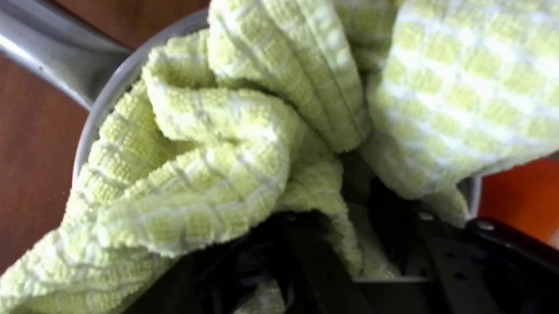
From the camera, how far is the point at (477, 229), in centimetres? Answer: 11.9
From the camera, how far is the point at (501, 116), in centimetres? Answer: 9.5
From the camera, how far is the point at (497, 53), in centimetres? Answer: 9.0
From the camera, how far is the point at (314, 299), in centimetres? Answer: 7.9
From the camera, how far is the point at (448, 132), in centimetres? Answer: 10.4
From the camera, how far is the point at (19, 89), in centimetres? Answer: 19.4
